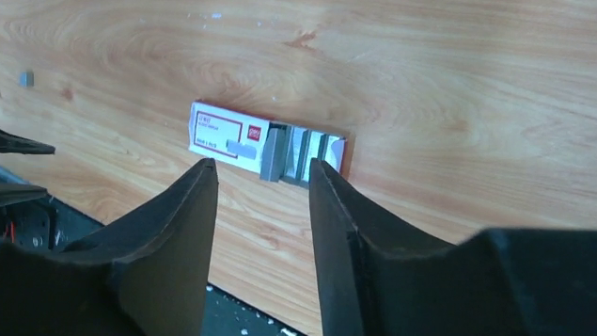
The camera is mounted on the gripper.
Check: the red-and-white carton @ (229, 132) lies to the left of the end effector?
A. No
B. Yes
B. Yes
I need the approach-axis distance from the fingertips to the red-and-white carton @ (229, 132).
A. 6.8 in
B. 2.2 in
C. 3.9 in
C. 3.9 in
